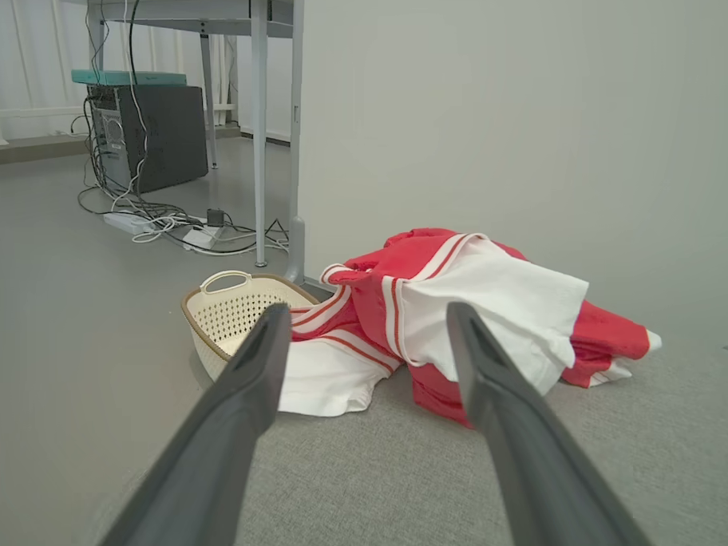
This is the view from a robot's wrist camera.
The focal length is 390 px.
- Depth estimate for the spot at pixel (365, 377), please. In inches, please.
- About 11.9 inches.
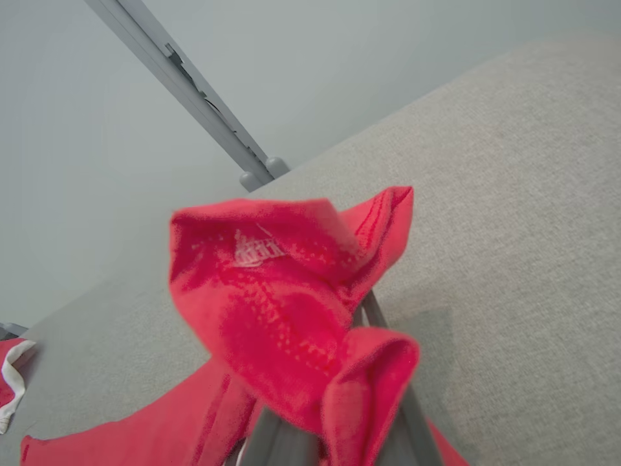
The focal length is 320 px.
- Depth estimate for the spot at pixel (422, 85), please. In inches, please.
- About 24.5 inches.
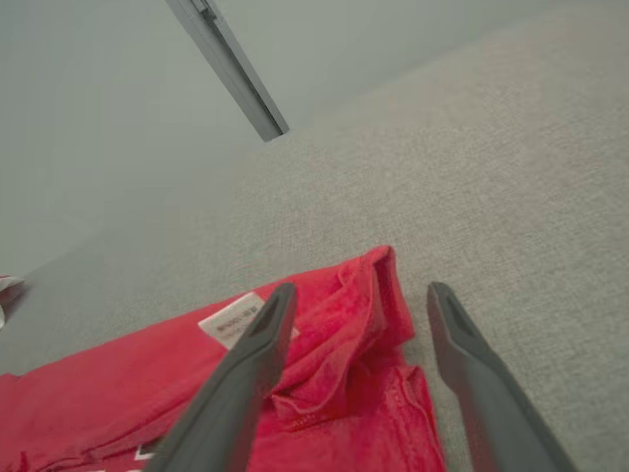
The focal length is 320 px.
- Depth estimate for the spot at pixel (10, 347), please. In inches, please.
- About 13.1 inches.
